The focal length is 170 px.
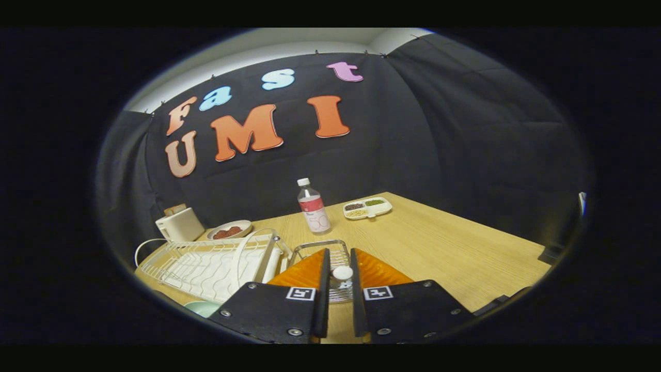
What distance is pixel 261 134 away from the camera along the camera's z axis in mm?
632

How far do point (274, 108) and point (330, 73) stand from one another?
337mm

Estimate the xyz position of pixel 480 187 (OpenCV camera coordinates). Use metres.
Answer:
(0.647, -0.025, 0.545)

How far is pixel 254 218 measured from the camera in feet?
2.284

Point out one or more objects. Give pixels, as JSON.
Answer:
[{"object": "wire basket", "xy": [319, 247]}]

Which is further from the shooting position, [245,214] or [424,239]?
[245,214]

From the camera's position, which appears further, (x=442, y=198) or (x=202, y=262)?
(x=442, y=198)

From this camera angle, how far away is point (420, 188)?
0.780 meters

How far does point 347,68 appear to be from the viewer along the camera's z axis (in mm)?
620

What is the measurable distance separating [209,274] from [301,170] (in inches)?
21.81

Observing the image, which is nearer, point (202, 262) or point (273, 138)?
point (202, 262)

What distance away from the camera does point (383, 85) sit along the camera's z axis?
0.655 metres

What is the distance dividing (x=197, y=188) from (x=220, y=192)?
15.3cm

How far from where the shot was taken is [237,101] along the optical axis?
579 millimetres

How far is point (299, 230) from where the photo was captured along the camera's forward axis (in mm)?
514

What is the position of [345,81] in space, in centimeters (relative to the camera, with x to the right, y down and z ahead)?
(5.0, -60.4, 63.3)

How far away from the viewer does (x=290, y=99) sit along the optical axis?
61.9 centimetres

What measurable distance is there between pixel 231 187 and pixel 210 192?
0.432 ft
